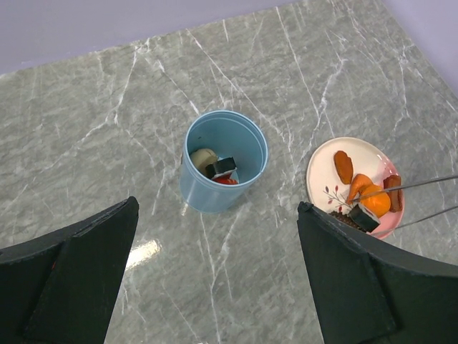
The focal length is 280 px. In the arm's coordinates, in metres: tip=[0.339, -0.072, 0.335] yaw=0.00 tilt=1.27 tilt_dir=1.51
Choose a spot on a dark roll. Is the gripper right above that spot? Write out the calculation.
Dark roll: pixel (363, 217)
Where the gripper would land: (185, 259)
Error right in the image ≈ 0.292 m
Error up in the image ≈ 0.072 m
Image right, in the arm's axes = (cos(yaw), sin(yaw)) = (cos(0.00), sin(0.00)) = (1.000, 0.000)
Image up, in the arm's axes = (-sin(yaw), cos(yaw)) = (0.000, 1.000)
Move = error right × image right + error up × image up = 0.292 × (1.000, 0.000) + 0.072 × (0.000, 1.000) = (0.292, 0.072) m
New position = tip + move = (0.339, -0.072) + (0.292, 0.072) = (0.631, 0.000) m
Distance to move = √(0.292² + 0.072²) = 0.301 m
Lined up (within 0.02 m)? 0.301 ≥ 0.02, so no
